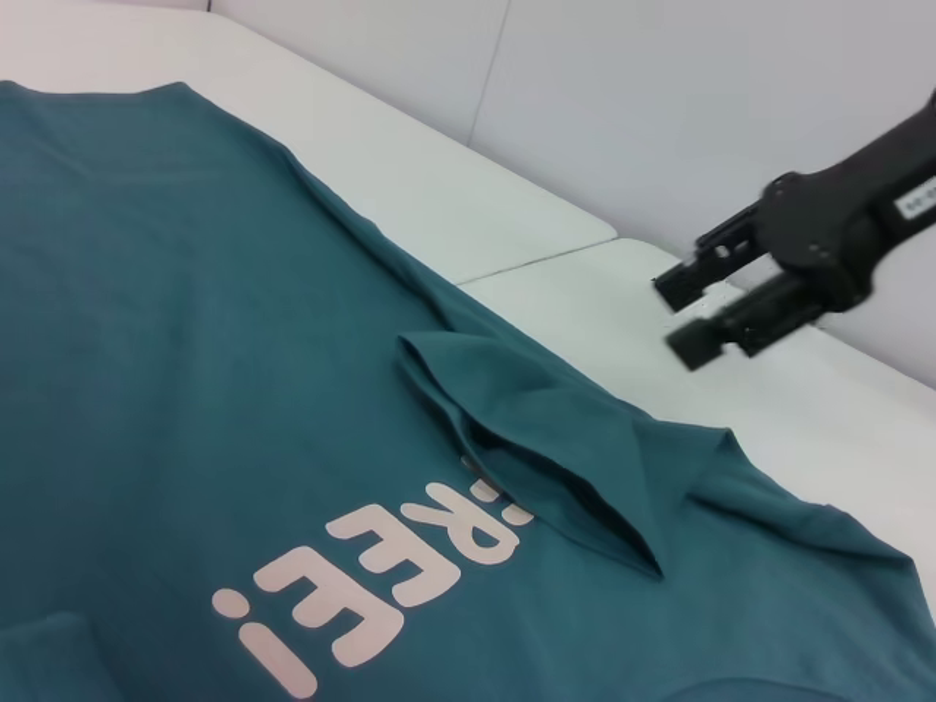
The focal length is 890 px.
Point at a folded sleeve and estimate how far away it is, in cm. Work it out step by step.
Position in the image: (556, 438)
Edge pixels: (414, 385), (679, 499)
Size in pixels = sqrt((679 - 414)**2 + (499 - 385)**2) = 288 px
Real size ~ 14.7 cm
Distance = focal length * real size / size in pixels = 890 * 14.7 / 288 = 45.4 cm
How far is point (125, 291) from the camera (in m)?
0.47
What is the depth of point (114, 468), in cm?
35.2
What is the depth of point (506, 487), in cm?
41.8
